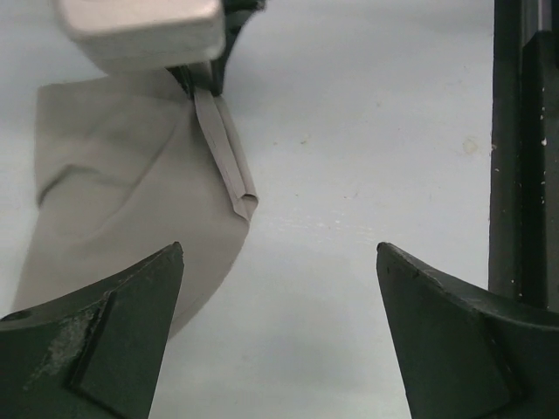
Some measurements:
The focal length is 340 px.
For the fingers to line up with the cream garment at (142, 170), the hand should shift 96 millimeters to the left.
